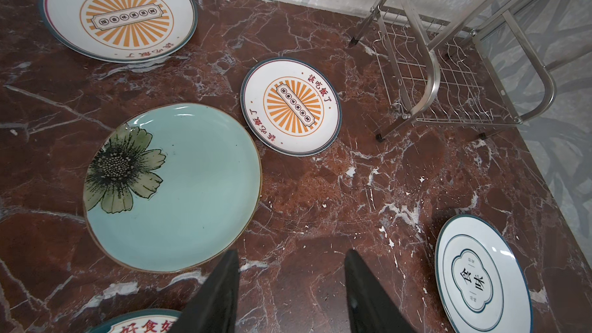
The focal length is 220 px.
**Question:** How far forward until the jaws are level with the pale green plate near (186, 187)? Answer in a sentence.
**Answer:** The remaining forward travel before the fingers are even with the pale green plate is 6.6 inches.

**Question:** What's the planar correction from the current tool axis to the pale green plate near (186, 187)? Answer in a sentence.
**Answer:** Aligning the claw with the pale green plate near (186, 187) in the gripper frame takes 5.6 inches left and 3.8 inches down.

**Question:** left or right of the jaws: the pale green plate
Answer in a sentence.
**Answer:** To line up with the pale green plate, the gripper must shift left.

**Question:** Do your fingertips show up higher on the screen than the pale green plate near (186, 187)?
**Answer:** No.

